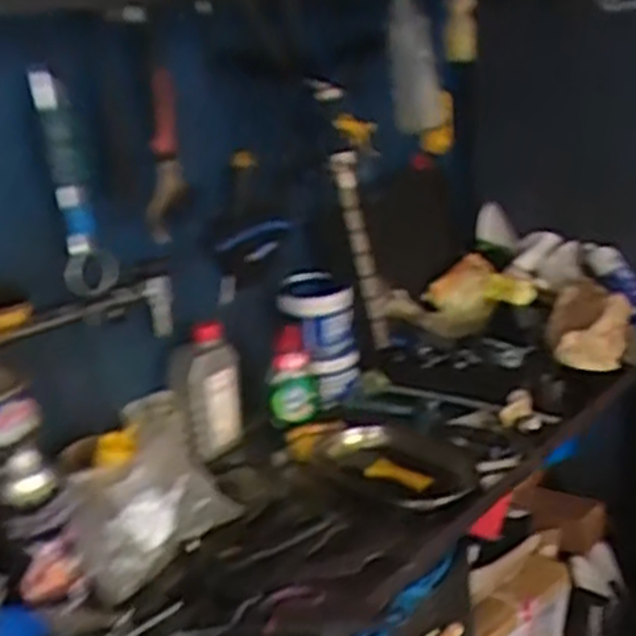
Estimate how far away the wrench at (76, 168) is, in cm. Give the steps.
Edge pixels: (47, 70), (89, 298)
Real size across the line of sight ≈ 26.0 cm
Size in pixels = √((89 − 47)² + (298 − 70)²) = 232 px
Focal length ≈ 850 px
Distance from the camera = focal length × real size / size in pixels = 850 × 26.0 / 232 = 95.3 cm
